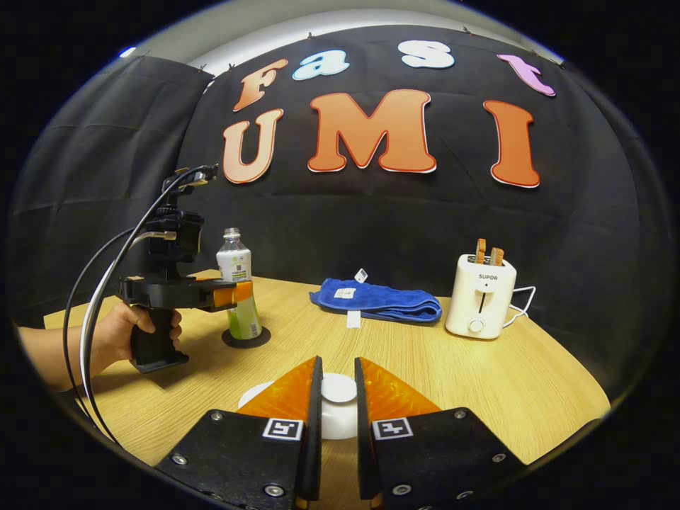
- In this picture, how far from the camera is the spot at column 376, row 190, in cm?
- Around 56.4 centimeters.
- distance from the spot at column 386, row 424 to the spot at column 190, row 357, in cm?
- Around 34.3 centimeters.
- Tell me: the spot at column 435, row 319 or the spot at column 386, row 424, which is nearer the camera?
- The spot at column 386, row 424.
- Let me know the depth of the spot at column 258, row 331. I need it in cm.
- Around 35.9 centimeters.
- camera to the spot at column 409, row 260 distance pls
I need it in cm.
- Around 57.7 centimeters.
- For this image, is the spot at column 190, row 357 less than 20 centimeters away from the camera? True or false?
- False.
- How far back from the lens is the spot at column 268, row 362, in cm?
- Around 29.0 centimeters.
